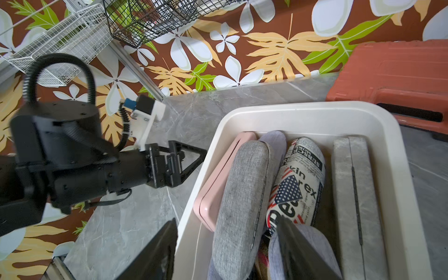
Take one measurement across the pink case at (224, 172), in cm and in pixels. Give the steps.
Physical size ≈ 15.6 cm
Edge pixels: (201, 222), (243, 132)
Size in the image = √((243 − 201)² + (222 − 132)²) = 99 px
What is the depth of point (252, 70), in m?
0.569
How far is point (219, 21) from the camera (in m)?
0.473
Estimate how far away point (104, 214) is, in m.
0.561
